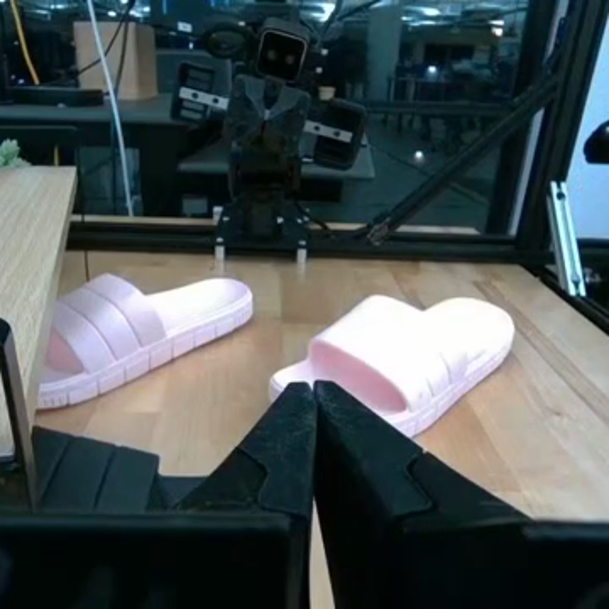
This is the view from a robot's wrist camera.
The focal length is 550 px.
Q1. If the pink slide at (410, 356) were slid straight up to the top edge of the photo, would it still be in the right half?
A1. Yes.

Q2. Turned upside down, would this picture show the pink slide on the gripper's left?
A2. Yes.

